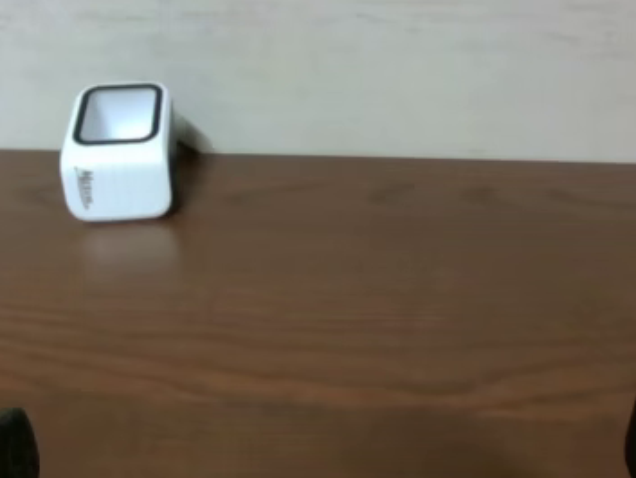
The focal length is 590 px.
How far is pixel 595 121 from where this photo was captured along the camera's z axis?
0.576 meters

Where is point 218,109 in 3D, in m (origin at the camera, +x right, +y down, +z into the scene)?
(-0.102, -0.135, 0.607)

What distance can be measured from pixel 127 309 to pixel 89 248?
3.76 inches

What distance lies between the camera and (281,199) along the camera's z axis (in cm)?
54.4

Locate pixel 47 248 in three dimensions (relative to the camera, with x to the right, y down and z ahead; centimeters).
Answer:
(-21.8, 0.7, 47.4)

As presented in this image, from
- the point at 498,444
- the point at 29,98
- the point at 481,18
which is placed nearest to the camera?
the point at 498,444

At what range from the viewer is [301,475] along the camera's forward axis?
0.948 feet

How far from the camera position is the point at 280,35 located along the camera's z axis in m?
0.564

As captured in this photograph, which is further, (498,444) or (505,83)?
(505,83)

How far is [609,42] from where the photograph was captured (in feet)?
1.761

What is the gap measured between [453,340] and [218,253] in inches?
7.72

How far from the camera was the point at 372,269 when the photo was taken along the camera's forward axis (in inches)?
17.37

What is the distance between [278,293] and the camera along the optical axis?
1.372 ft

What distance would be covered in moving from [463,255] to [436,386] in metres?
0.147

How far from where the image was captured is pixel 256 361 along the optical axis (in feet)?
1.175

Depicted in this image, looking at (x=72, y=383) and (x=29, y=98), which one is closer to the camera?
(x=72, y=383)

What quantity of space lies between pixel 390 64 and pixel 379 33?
0.031 m

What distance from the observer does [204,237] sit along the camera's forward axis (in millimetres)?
487

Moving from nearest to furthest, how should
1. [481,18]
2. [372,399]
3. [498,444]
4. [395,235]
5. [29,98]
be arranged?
[498,444] → [372,399] → [395,235] → [481,18] → [29,98]

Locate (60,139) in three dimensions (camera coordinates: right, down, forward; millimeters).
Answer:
(-283, -109, 643)

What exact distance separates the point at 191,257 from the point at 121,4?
0.908 ft

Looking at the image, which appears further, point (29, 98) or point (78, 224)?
point (29, 98)

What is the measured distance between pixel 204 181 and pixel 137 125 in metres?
0.092
